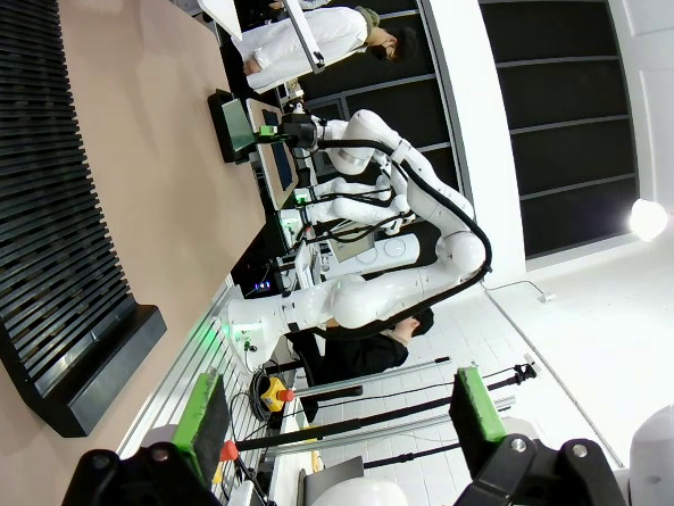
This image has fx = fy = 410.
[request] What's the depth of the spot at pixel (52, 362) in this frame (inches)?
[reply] ~10 in
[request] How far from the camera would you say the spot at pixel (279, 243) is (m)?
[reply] ~2.14 m
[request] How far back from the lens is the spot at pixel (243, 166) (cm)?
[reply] ~110 cm
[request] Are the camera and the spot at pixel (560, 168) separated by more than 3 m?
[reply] yes
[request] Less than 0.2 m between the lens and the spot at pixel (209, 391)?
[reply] yes
